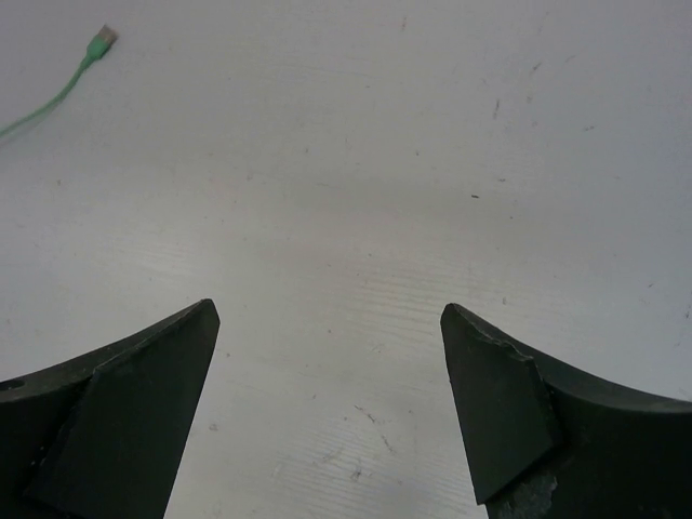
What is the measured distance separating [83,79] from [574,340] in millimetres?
438

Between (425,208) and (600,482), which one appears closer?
(600,482)

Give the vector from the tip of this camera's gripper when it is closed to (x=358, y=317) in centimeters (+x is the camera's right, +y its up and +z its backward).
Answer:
(1.4, -1.7, -13.2)

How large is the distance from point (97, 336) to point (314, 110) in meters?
0.232

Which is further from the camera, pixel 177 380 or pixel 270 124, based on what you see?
pixel 270 124

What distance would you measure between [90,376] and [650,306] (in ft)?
0.960

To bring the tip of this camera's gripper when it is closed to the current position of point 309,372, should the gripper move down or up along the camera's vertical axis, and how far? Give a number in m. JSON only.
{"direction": "down", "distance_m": 0.053}

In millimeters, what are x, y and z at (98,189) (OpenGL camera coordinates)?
(-198, 61, -336)

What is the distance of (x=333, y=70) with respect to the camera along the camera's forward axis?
0.328 metres

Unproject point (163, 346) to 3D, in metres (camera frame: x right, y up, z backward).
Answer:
(-0.046, -0.020, -0.107)

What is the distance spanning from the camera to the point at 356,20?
33.6 centimetres

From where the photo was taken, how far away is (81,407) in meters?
0.074

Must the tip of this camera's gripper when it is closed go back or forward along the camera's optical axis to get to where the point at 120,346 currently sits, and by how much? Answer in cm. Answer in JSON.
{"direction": "back", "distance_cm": 4.9}

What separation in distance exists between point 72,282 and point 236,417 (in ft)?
0.549

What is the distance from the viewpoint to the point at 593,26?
0.996ft

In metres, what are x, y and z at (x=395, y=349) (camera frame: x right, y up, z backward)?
(0.031, -0.054, -0.273)

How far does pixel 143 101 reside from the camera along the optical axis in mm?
350

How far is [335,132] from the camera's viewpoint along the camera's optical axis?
0.315m

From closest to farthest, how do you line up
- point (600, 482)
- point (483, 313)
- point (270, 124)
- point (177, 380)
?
point (600, 482), point (177, 380), point (483, 313), point (270, 124)

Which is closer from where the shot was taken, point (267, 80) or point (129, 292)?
point (129, 292)

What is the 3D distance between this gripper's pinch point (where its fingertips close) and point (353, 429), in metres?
0.145

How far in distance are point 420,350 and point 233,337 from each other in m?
0.127

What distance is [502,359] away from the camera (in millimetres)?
95

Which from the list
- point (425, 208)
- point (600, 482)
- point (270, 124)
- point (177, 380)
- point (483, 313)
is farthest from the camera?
point (270, 124)

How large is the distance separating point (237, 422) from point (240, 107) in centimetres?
23.5

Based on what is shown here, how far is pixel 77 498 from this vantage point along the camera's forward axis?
0.075m

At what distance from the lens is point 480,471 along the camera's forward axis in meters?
0.109
